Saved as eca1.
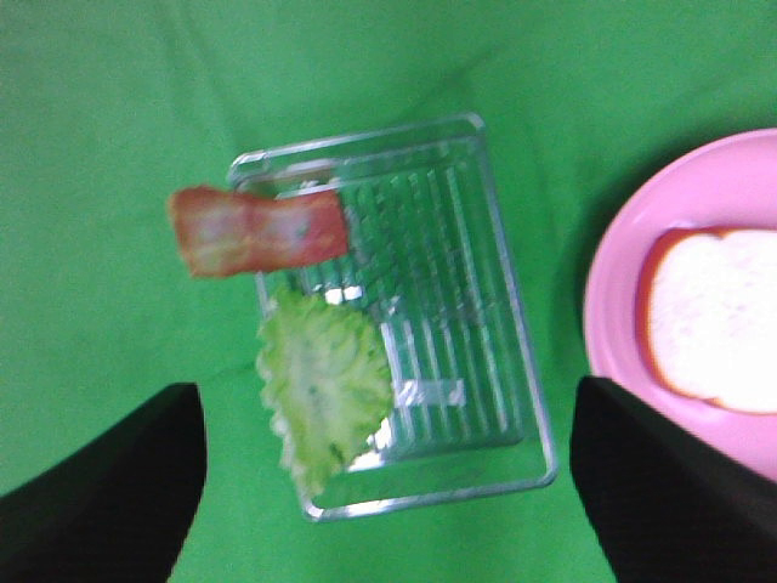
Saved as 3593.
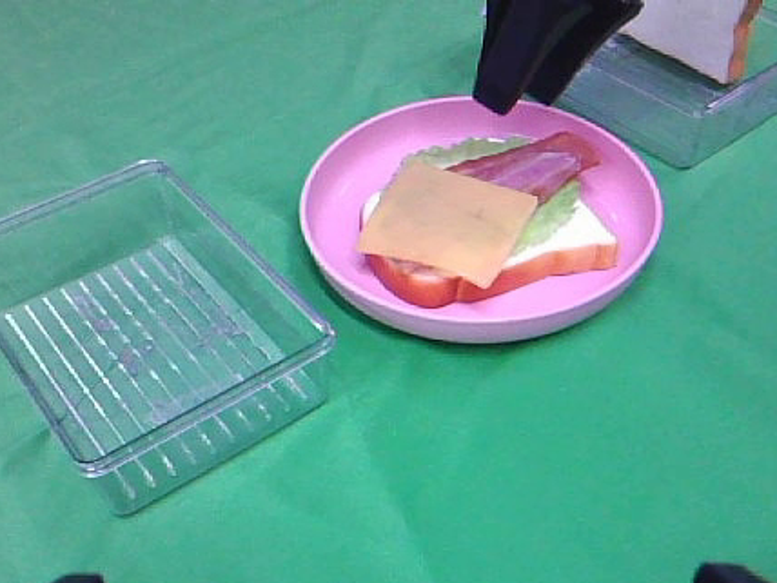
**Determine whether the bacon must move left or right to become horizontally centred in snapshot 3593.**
left

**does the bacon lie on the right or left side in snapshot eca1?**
left

